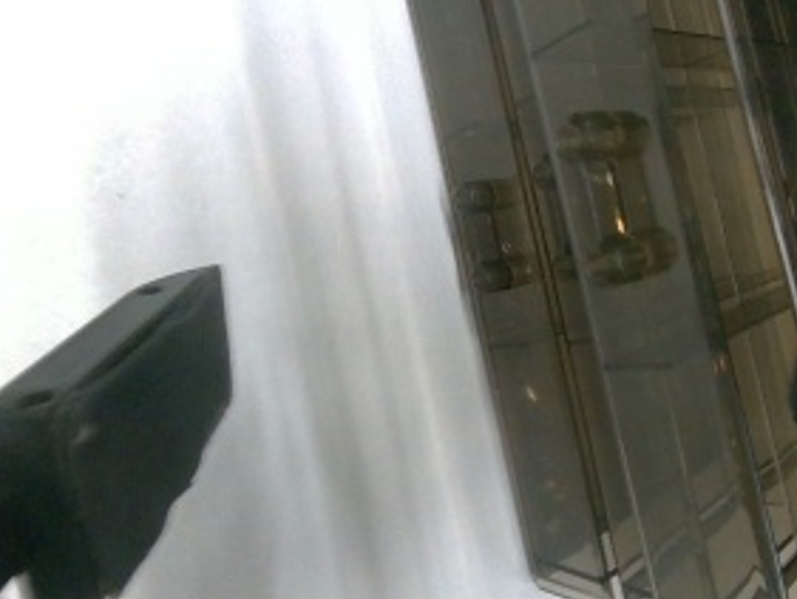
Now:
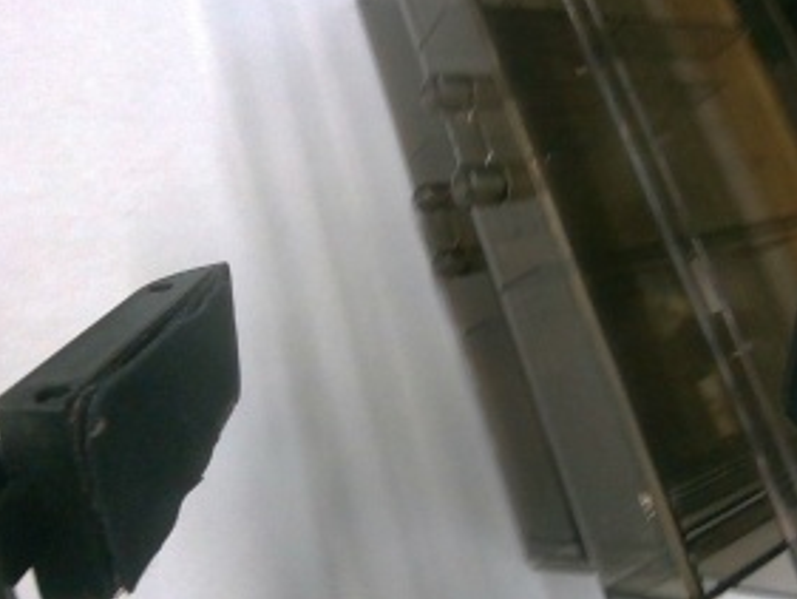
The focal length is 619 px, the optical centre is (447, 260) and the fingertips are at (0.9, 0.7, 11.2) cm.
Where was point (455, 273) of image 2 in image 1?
[495, 289]
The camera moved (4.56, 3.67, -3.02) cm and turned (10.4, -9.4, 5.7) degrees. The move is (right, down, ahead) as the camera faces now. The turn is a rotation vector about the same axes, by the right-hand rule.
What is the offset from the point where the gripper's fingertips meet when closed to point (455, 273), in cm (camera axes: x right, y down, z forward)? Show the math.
Match in image 1: (495, 289)
Lens distortion: small
Without the rotation = (495, 289) rotated by (-10.4, 9.4, -5.7) degrees = (611, 396)
Parallax in x = 611 - 455 = 156 px
Pixels from centre = 611 - 447 = 164 px
Depth = (focal length * move right - pixels from centre * move ahead) / parallax = (619 * 4.56 - 164 * (-3.02)) / 156 = (2822.64 - (-495.28)) / 156 = 3317.92 / 156 = 21.3 cm
Right of the camera = (x - centre x) * depth / focal length = (455 - 447) * 21.3 / 619 = 0.3 cm
Down from the camera = (y - centre y) * depth / focal length = (273 - 260) * 21.3 / 619 = 0.4 cm
Offset = (right, down, depth) - fingertips = (0.3, 0.4, 21.3) - (0.9, 0.7, 11.2) = (-0.6, -0.3, 10.1) cm
Is that point where the fingertips would close? no
